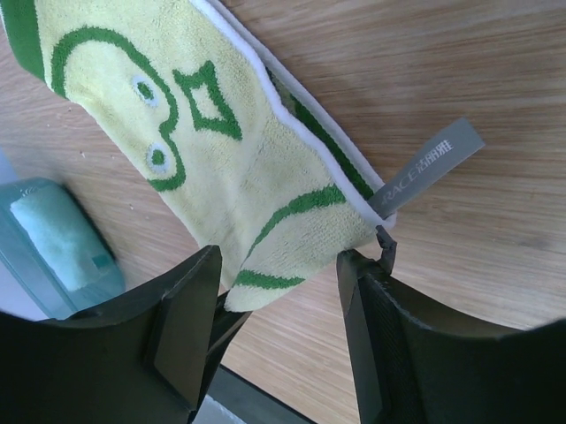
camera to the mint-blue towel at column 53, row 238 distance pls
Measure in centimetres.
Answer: around 40.6 centimetres
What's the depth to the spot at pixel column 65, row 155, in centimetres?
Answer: around 38.0 centimetres
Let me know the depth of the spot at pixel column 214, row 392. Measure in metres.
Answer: around 0.483 metres
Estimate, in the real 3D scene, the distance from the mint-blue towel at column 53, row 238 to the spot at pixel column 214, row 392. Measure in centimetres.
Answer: around 29.3 centimetres
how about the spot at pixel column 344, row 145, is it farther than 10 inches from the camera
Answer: no
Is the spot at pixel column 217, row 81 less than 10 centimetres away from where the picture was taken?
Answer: no
